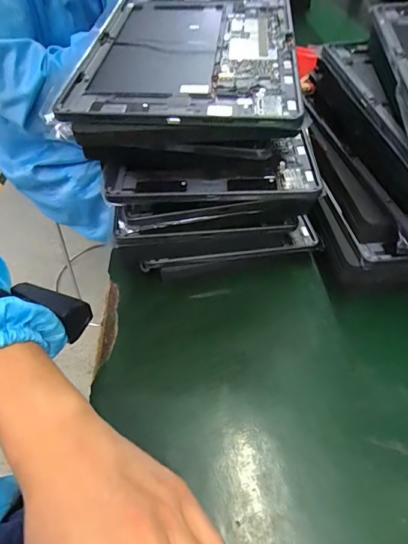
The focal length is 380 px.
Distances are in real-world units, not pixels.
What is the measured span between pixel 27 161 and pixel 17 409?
664mm

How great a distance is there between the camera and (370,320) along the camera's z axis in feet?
1.070

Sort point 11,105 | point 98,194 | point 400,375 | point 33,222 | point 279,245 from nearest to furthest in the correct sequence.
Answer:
point 400,375 → point 279,245 → point 11,105 → point 98,194 → point 33,222

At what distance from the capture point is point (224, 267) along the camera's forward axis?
0.363 metres

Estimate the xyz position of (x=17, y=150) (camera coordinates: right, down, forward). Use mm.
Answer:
(-366, -238, 735)

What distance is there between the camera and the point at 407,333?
0.322 meters

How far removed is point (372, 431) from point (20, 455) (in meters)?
0.230

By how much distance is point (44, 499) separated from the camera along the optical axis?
18.7 cm

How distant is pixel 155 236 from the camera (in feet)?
1.085

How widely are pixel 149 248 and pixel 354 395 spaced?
20.6 cm

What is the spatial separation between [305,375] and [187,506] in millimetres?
144

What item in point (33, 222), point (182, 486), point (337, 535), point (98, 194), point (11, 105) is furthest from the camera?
point (33, 222)

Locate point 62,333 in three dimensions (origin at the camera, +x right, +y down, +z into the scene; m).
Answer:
(-0.110, 0.048, 0.294)

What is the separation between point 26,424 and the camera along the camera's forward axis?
21.5 cm

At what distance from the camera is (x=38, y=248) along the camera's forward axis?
1436 mm

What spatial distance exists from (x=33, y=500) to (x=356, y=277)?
0.284 metres

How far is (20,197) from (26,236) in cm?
21.1

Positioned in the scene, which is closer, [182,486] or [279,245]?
[182,486]

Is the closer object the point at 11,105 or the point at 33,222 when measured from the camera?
the point at 11,105

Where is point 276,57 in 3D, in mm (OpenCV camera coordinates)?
(57, -168, 297)

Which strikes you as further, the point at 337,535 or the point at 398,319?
the point at 398,319

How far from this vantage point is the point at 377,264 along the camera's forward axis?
311 mm

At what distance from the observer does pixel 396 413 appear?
0.284m
